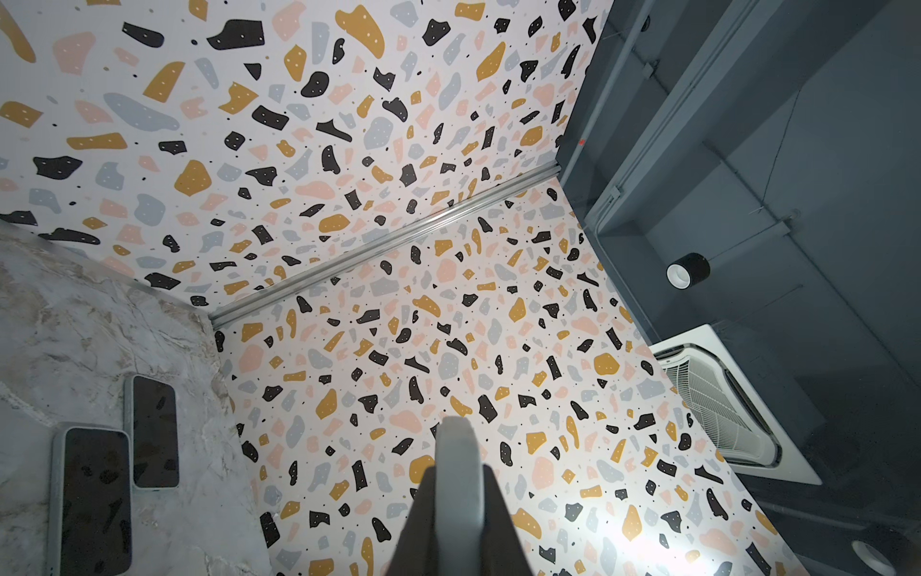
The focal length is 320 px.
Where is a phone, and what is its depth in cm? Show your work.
Location: (148, 394)
Edges: (148, 378), (154, 489)
Size in pixels = √((154 − 148)² + (489 − 378)²) = 111 px
True size ≈ 14.6 cm
Distance from the camera = focal length × true size ÷ size in pixels = 320 × 14.6 ÷ 111 = 42.1 cm
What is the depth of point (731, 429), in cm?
214.5
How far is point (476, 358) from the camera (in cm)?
79.5
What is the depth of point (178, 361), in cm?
56.2
